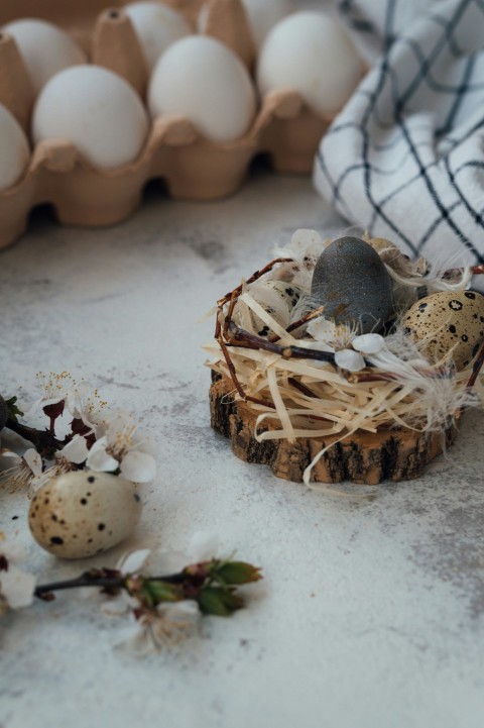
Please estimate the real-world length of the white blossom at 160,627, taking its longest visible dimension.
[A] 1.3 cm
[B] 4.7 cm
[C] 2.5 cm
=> C
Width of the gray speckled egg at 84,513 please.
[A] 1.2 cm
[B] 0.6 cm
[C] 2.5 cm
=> C
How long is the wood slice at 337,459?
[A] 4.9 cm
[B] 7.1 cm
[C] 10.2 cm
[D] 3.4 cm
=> B
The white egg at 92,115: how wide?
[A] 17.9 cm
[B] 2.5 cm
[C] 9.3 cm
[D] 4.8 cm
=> D
